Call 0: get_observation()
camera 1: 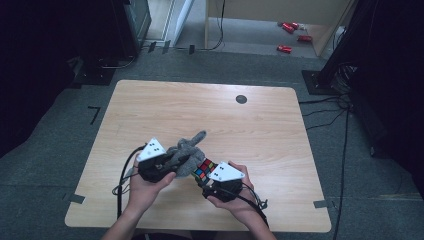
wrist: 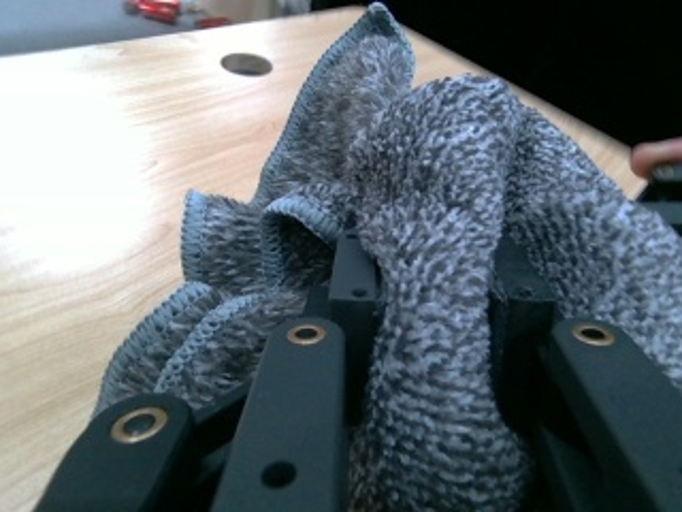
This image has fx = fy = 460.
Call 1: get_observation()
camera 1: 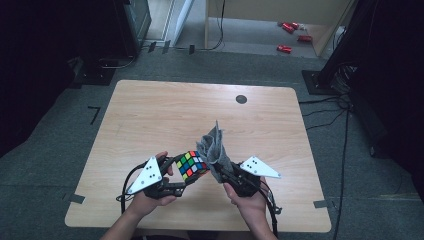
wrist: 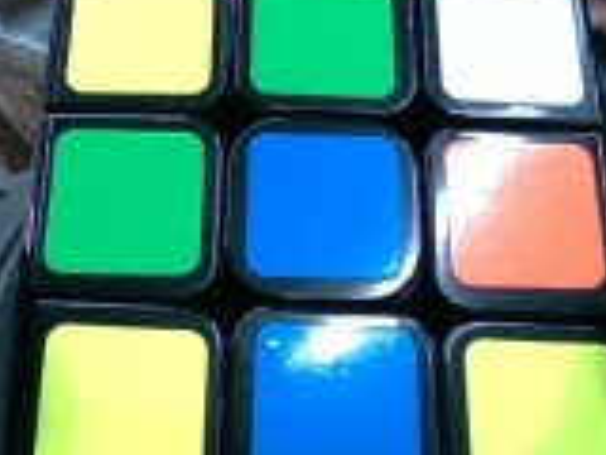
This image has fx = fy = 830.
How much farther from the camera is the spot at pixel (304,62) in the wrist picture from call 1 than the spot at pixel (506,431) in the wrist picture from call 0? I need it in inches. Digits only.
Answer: 0.9
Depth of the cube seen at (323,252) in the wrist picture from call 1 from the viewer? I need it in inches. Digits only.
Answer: 3.4
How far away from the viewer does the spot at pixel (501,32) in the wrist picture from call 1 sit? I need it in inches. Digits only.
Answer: 3.8
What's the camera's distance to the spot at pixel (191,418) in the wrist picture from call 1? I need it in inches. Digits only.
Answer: 3.2
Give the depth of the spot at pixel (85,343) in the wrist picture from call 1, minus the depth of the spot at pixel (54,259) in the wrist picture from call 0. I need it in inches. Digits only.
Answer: -7.1
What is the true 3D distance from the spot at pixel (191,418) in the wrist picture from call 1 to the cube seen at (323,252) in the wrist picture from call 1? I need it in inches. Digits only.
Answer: 0.9
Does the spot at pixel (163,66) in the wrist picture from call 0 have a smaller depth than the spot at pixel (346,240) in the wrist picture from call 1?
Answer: No.
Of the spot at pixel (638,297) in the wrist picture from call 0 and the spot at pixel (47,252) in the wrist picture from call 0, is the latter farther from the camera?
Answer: Yes.
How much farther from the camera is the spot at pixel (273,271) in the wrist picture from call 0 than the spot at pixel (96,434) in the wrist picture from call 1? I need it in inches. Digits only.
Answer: 1.9
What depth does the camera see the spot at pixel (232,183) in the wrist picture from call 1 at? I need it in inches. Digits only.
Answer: 3.5
